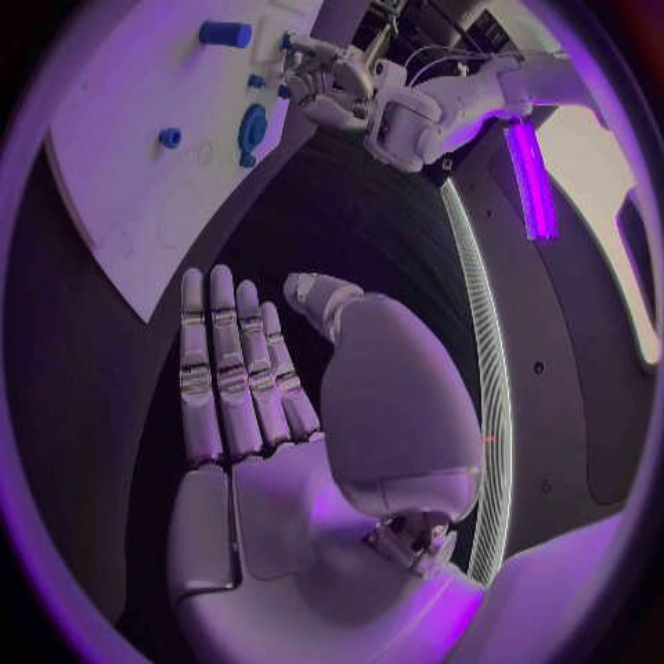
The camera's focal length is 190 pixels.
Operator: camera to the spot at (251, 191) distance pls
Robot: roughly 34.8 cm
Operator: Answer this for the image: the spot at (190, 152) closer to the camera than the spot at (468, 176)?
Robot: yes
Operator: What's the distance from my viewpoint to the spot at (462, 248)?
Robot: roughly 194.4 cm
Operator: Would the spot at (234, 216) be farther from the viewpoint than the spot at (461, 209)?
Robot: no
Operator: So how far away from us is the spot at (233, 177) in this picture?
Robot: roughly 23.2 cm
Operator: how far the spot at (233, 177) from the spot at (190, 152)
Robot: roughly 12.1 cm
